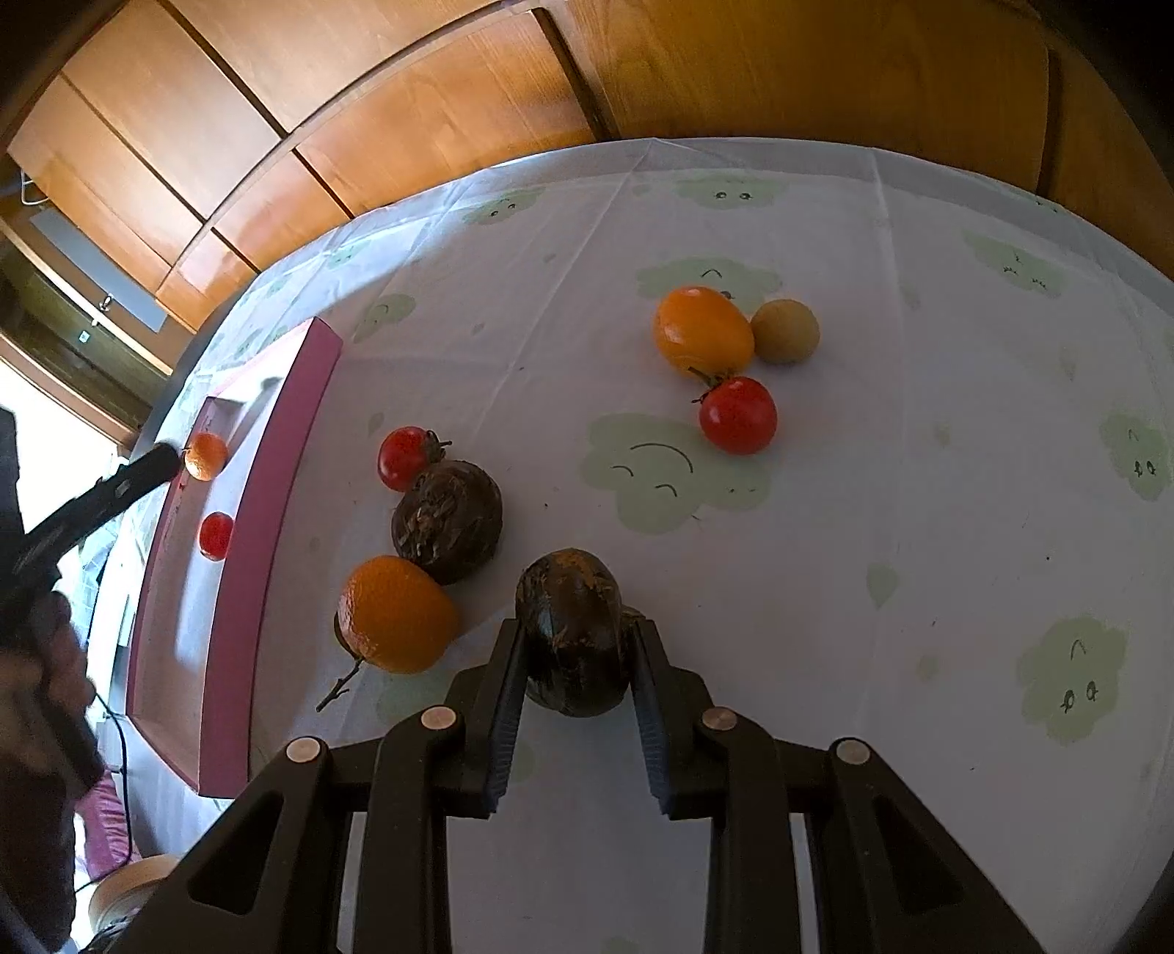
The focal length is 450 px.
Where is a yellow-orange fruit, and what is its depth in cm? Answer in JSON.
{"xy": [704, 328], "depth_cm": 14.1}
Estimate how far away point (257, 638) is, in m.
0.19
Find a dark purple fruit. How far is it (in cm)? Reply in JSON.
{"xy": [574, 638], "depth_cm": 10.2}
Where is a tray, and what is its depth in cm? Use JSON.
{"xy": [279, 499], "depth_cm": 21.2}
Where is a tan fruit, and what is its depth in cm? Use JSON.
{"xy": [784, 330], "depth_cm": 14.0}
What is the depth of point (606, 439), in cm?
16.7
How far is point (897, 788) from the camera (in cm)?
5.1
